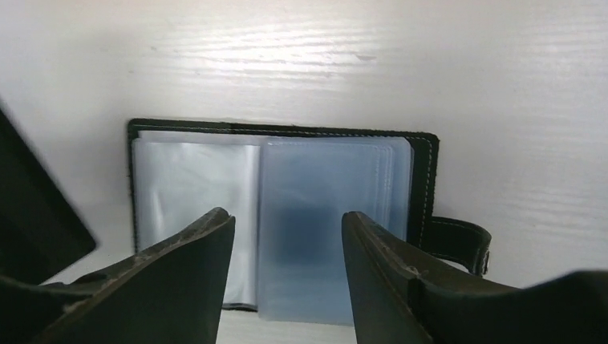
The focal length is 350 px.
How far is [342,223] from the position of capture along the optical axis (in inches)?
6.21

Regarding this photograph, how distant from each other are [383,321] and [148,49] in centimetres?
16.5

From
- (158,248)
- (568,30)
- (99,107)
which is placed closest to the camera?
(158,248)

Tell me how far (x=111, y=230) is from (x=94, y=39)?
0.104m

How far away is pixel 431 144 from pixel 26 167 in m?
0.167

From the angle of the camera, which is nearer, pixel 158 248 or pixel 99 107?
pixel 158 248

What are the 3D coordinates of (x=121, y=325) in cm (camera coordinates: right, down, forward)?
(-3.0, 2.5, 5.5)

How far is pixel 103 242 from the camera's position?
196 millimetres

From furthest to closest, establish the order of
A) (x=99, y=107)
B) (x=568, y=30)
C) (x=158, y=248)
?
(x=99, y=107)
(x=568, y=30)
(x=158, y=248)

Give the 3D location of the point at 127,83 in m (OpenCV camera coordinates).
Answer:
(-0.092, -0.046, 0.177)

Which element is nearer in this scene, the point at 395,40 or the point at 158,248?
the point at 158,248

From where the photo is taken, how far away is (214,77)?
0.172m

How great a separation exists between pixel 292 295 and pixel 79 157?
0.460 feet

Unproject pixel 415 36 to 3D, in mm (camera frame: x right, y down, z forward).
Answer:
(51, -61, 158)

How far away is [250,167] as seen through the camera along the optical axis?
6.66 inches

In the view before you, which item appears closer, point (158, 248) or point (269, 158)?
point (158, 248)

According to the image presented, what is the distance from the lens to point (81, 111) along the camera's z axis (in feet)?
0.599

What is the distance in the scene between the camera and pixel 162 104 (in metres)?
0.177

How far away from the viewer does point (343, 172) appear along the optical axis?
16.4cm

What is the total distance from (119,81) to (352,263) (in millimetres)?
149

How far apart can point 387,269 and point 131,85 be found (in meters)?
0.160

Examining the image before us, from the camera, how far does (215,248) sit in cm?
11.6

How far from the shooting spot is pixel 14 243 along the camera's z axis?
4.78 inches
